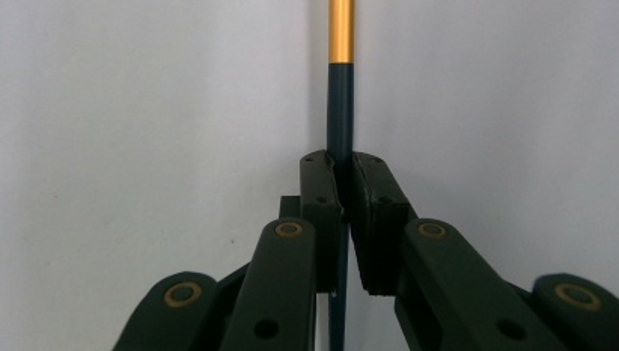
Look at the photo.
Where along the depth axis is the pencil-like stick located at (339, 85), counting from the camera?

10.0 cm or so.

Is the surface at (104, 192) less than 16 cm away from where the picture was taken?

Yep.

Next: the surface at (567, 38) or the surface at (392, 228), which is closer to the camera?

Closer: the surface at (392, 228)

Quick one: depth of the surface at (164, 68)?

It's about 10.9 cm away.

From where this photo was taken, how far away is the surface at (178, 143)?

It's roughly 11.3 cm from the lens.

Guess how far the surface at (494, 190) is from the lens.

Looks like 11.5 cm.

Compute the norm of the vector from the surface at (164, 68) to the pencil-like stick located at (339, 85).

I get 5.9 cm.

